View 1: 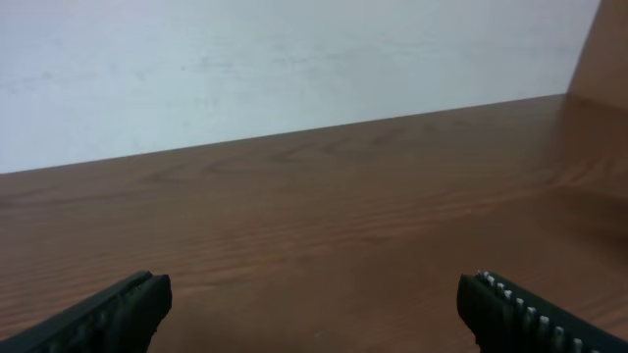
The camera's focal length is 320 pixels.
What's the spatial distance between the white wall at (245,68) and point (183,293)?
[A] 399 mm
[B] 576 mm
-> A
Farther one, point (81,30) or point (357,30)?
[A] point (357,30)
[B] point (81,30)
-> A
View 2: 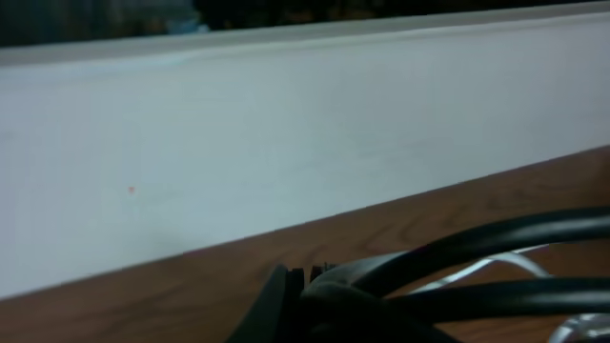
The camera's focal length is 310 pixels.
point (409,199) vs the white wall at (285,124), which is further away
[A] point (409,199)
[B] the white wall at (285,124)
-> A
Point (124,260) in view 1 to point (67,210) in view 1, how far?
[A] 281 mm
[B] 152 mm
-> B
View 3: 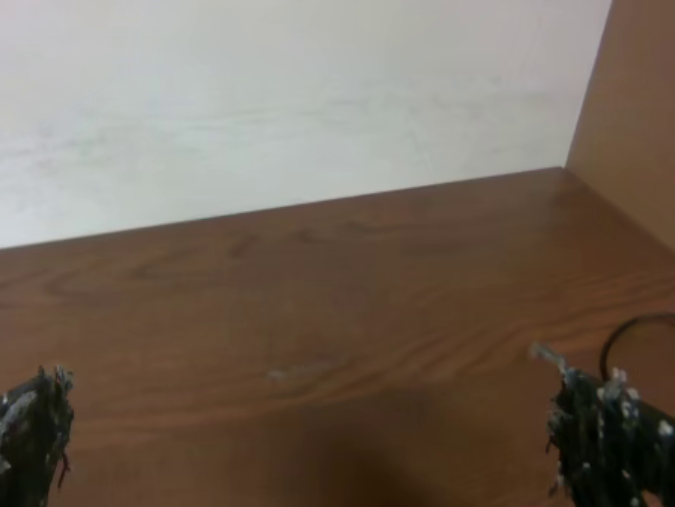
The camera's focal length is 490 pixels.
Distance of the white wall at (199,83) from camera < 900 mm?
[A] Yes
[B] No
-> A
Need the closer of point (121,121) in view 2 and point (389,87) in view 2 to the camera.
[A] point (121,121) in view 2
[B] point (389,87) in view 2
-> A
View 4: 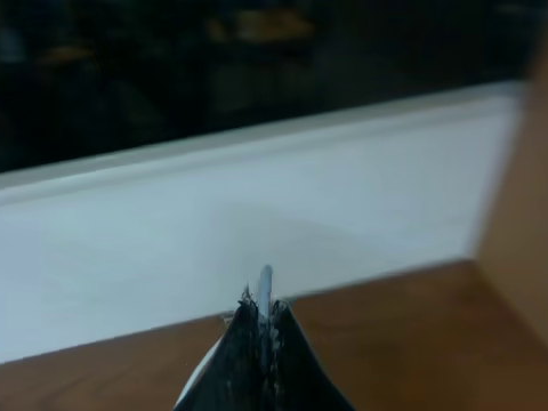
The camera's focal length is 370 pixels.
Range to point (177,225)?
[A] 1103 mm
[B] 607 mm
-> B
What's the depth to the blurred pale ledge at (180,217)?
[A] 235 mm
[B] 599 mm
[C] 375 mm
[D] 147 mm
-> B
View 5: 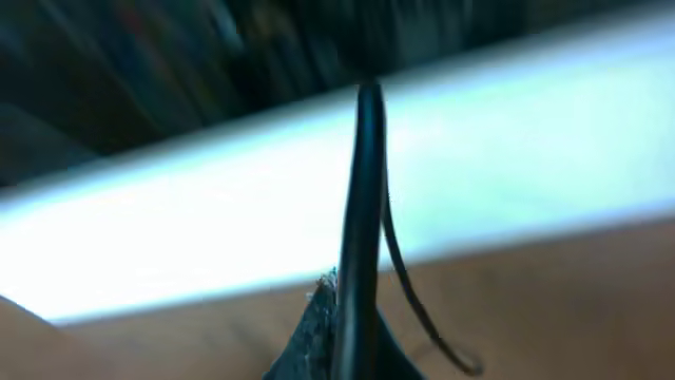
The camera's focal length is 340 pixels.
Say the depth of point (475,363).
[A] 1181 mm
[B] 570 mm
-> B
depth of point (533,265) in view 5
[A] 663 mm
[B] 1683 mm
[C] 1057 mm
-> A
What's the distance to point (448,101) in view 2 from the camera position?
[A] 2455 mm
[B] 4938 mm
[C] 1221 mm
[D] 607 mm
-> D
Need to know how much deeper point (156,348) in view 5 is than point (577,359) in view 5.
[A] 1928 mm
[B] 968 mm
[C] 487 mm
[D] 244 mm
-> D
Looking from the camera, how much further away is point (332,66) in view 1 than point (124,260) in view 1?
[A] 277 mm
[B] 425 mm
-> A
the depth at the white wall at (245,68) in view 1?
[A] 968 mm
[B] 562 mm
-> B
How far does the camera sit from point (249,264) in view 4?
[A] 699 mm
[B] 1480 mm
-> A
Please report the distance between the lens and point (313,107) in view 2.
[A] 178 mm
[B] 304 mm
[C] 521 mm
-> C
